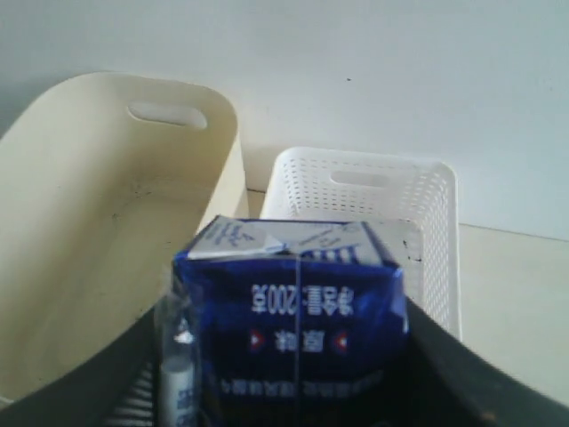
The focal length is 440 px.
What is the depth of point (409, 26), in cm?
26.5
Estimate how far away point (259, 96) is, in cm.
35.0
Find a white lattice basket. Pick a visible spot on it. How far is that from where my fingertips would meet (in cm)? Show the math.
Where the fingertips would meet: pixel (288, 319), depth ≈ 12.0 cm
White lattice basket: pixel (405, 196), depth ≈ 38.9 cm
Forward = object depth − fingertip depth = 38.9 − 12.0 = 26.9 cm
Right of the fingertips ≈ 10.8 cm
Down from the fingertips ≈ -3.4 cm
Straight-line distance = √(forward² + right² + down²) = √(26.9² + 10.8² + (-3.4)²) = 29.2 cm
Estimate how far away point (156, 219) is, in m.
0.451
